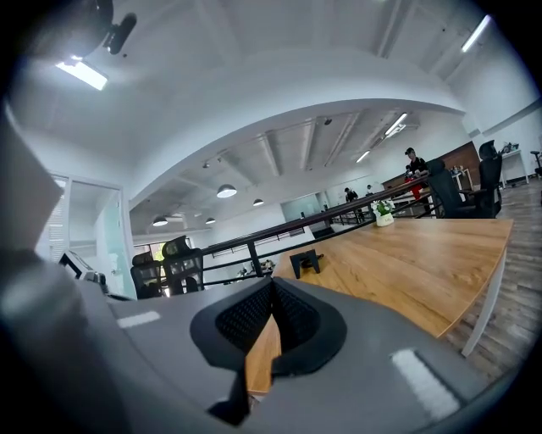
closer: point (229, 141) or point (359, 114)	Point (229, 141).
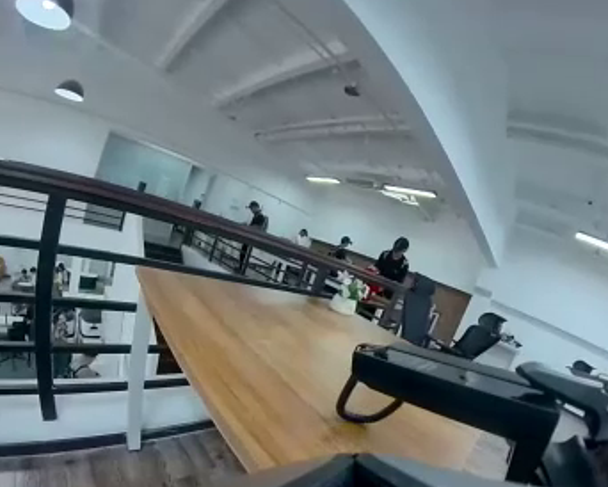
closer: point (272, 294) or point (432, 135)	Point (272, 294).
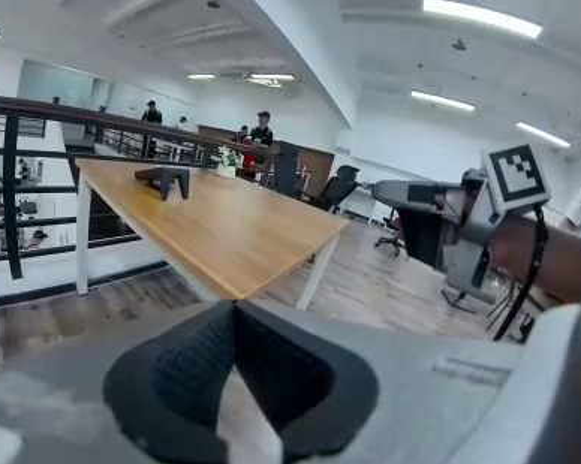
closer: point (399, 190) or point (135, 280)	Point (399, 190).
